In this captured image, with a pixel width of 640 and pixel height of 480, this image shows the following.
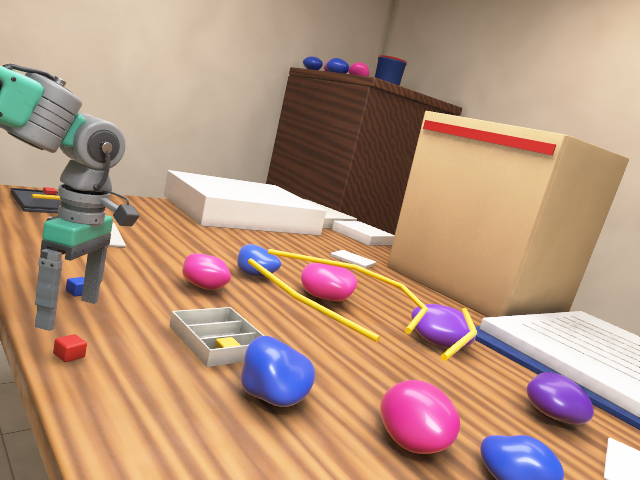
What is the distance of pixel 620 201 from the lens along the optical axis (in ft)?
8.09

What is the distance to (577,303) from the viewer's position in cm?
260.3

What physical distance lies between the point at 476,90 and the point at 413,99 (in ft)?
1.62

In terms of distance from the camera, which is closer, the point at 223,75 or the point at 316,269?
the point at 316,269

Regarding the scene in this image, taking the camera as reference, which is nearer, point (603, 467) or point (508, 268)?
point (603, 467)

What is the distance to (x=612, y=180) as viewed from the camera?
1.63 metres

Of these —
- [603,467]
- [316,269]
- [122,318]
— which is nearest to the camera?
[603,467]

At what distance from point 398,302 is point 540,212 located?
0.47 meters

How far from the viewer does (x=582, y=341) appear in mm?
1340

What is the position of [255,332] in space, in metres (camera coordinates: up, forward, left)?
(-0.179, 0.983, 0.125)

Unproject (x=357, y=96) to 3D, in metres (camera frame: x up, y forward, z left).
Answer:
(0.769, 2.719, -0.201)

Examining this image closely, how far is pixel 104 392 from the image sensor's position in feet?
2.41

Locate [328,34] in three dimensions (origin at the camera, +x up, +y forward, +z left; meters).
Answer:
(1.355, 3.345, -0.056)

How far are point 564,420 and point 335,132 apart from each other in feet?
7.06

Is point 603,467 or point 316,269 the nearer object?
point 603,467

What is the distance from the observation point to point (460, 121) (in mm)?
1601

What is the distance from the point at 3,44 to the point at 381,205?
2043 mm

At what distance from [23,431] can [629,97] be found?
2903 mm

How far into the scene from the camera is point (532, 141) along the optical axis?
141.6 centimetres

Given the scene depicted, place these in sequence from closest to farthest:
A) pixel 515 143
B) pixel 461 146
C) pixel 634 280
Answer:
pixel 515 143 → pixel 461 146 → pixel 634 280

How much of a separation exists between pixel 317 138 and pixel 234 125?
1.813ft

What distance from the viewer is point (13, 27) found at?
2.29 metres

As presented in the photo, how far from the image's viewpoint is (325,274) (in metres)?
1.29
